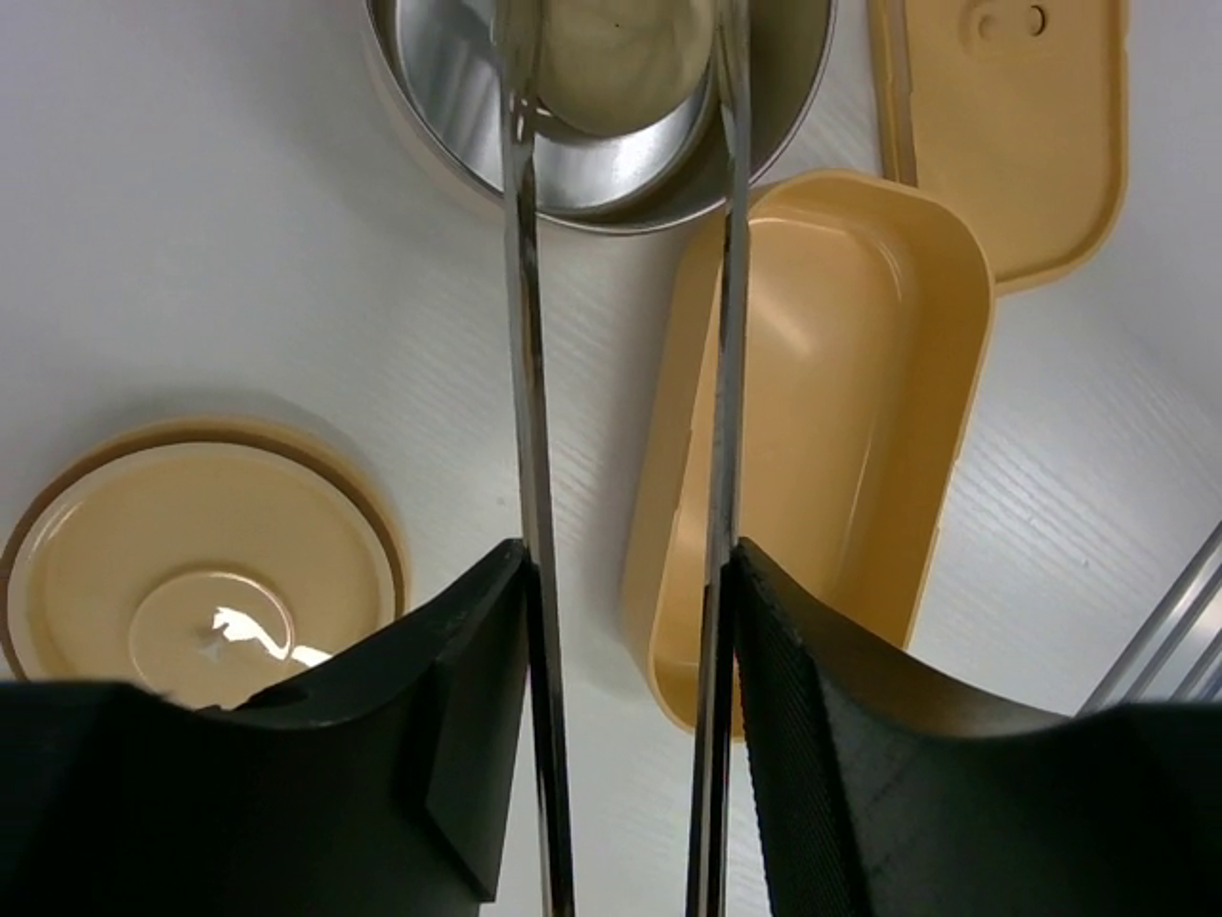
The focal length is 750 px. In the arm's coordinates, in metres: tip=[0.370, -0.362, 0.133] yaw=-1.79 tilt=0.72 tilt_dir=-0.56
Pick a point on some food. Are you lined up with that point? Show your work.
Food: at (621, 62)
Spot straight below the gripper: (537, 454)
Gap right in the image ~ 0.019 m
Gap up in the image ~ 0.113 m
Image right, in the arm's axes = (cos(yaw), sin(yaw)) = (cos(-1.79), sin(-1.79)) = (-0.217, -0.976)
Image up, in the arm's axes = (-sin(yaw), cos(yaw)) = (0.976, -0.217)
Move = gap right * image right + gap up * image up = 0.019 * (-0.217, -0.976) + 0.113 * (0.976, -0.217) = (0.106, -0.043) m
Target = tip + move = (0.370, -0.362) + (0.106, -0.043) = (0.476, -0.405) m
Length of the move = sqrt(0.106**2 + (-0.043)**2) = 0.114 m
Lined up (within 0.02 m)? 0.114 >= 0.02, so no
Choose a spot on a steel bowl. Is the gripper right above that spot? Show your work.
Steel bowl: at (646, 180)
Spot straight below the gripper: (537, 454)
Gap right in the image ~ 0.035 m
Gap up in the image ~ 0.088 m
Image right, in the arm's axes = (cos(yaw), sin(yaw)) = (cos(-1.79), sin(-1.79)) = (-0.217, -0.976)
Image up, in the arm's axes = (-sin(yaw), cos(yaw)) = (0.976, -0.217)
Move = gap right * image right + gap up * image up = 0.035 * (-0.217, -0.976) + 0.088 * (0.976, -0.217) = (0.078, -0.053) m
Target = tip + move = (0.370, -0.362) + (0.078, -0.053) = (0.448, -0.415) m
Length of the move = sqrt(0.078**2 + (-0.053)**2) = 0.094 m
Lined up (within 0.02 m)? 0.094 >= 0.02, so no
